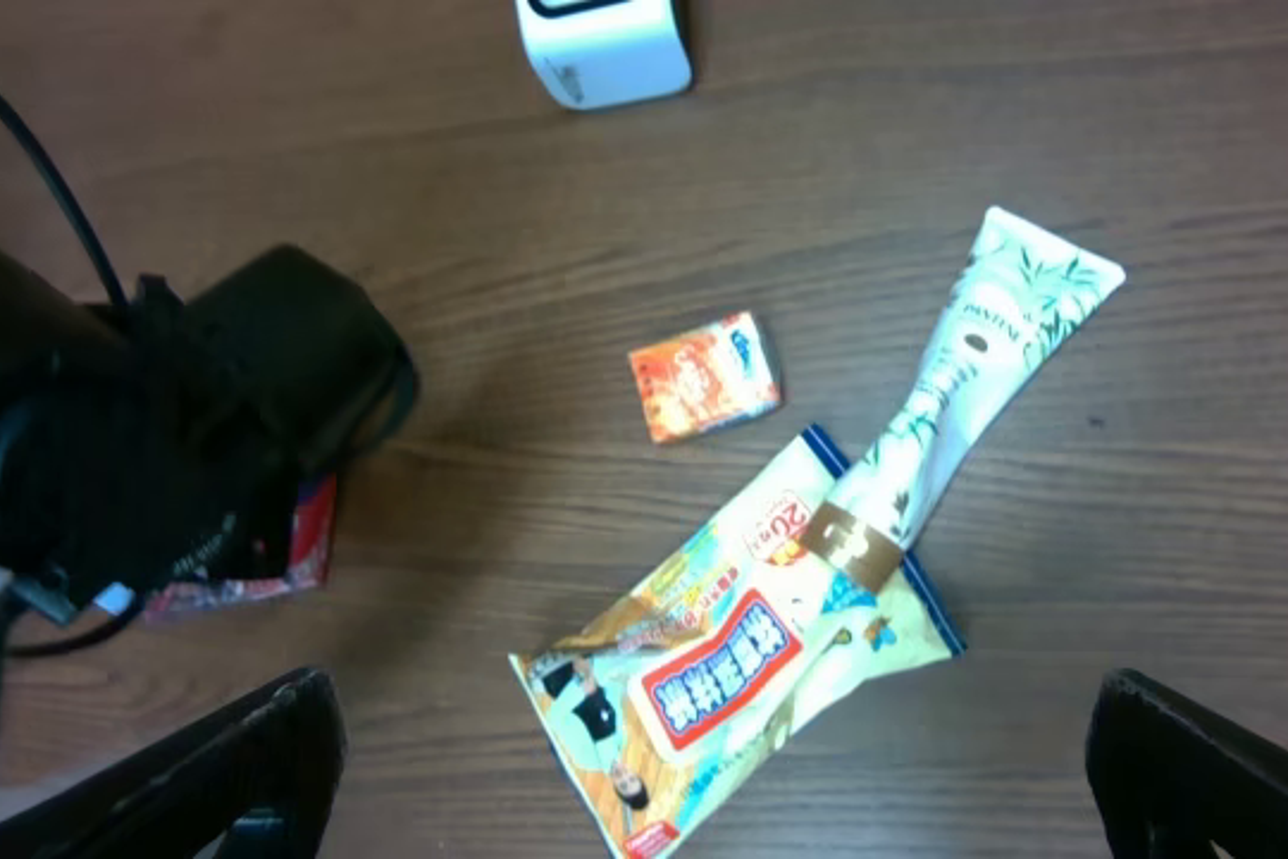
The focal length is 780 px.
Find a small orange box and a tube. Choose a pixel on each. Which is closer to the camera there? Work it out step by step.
Small orange box: pixel (704, 378), depth: about 42.0 cm
Tube: pixel (969, 359), depth: about 37.2 cm
Comparison: 37.2 < 42.0
Closer to the camera: tube
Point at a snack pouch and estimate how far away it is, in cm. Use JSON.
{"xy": [731, 657], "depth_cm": 39.6}
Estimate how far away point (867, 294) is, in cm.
43.0
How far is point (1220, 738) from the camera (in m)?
0.07
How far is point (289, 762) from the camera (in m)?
0.08
